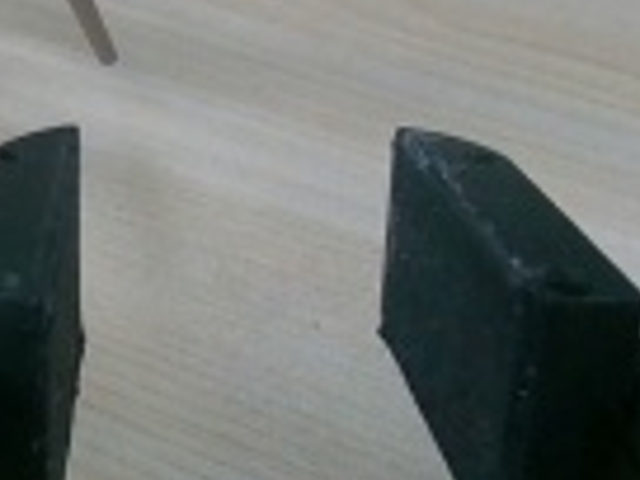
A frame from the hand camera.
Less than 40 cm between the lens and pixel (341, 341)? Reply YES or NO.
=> YES.
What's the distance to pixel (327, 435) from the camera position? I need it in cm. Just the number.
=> 15.8
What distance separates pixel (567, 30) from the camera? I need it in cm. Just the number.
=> 19.4
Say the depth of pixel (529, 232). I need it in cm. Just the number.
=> 8.4
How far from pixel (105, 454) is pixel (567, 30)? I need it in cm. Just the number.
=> 11.2
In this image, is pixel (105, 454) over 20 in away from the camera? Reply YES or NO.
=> NO.
